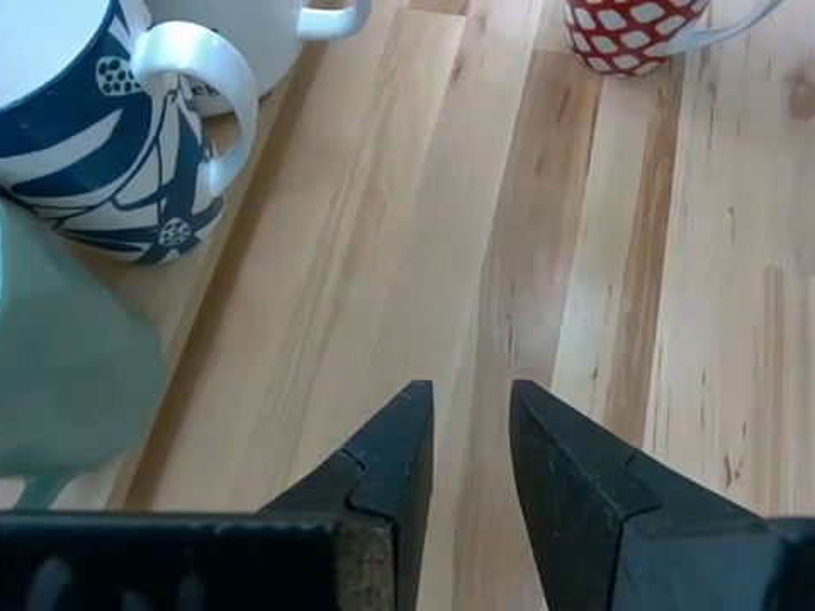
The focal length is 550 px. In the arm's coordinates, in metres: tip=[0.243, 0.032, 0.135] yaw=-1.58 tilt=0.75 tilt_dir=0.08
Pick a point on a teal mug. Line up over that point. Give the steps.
Teal mug: pixel (22, 362)
Going straight down, the gripper lands at: (480, 482)
Offset right in the image ≈ -0.118 m
Offset up in the image ≈ 0.018 m
Image right, in the arm's axes = (cos(yaw), sin(yaw)) = (cos(-1.58), sin(-1.58)) = (-0.009, -1.000)
Image up, in the arm's axes = (-sin(yaw), cos(yaw)) = (1.000, -0.009)
Move = offset right * image right + offset up * image up = -0.118 * (-0.009, -1.000) + 0.018 * (1.000, -0.009) = (0.019, 0.118) m
New position = tip + move = (0.243, 0.032) + (0.019, 0.118) = (0.262, 0.150) m
Length of the move = sqrt(0.019^2 + 0.118^2) = 0.120 m
Already lined up (within 0.02 m)? 0.120 >= 0.02, so no
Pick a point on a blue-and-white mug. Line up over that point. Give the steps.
Blue-and-white mug: pixel (38, 94)
Going straight down, the gripper lands at: (480, 482)
Offset right in the image ≈ -0.113 m
Offset up in the image ≈ 0.084 m
Image right, in the arm's axes = (cos(yaw), sin(yaw)) = (cos(-1.58), sin(-1.58)) = (-0.009, -1.000)
Image up, in the arm's axes = (-sin(yaw), cos(yaw)) = (1.000, -0.009)
Move = offset right * image right + offset up * image up = -0.113 * (-0.009, -1.000) + 0.084 * (1.000, -0.009) = (0.085, 0.112) m
New position = tip + move = (0.243, 0.032) + (0.085, 0.112) = (0.328, 0.144) m
Length of the move = sqrt(0.085^2 + 0.112^2) = 0.141 m
Already lined up (within 0.02 m)? 0.141 >= 0.02, so no
